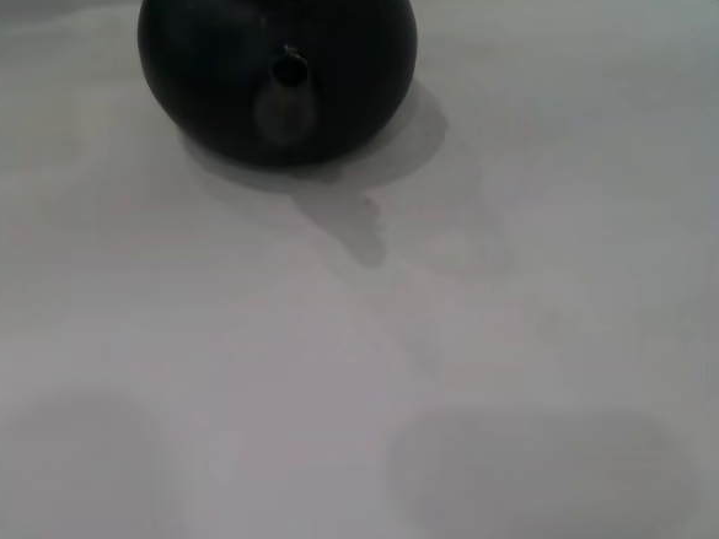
> The teapot at pixel (280, 68): less than 14 centimeters from camera? True or false?
False.
> Not the pixel distance, the real one: how far is point (207, 127) from the teapot at pixel (280, 68), in cm? Roughly is fine. Reply in plain English.
Just about 8 centimeters.
> Quick one: depth of point (38, 23), in cm? Roughly is fine. Reply in plain English.
That's 46 centimeters.
> Distance of point (167, 64) from the lens, in cm? Roughly is fine. Reply in plain English.
Somewhere near 33 centimeters.
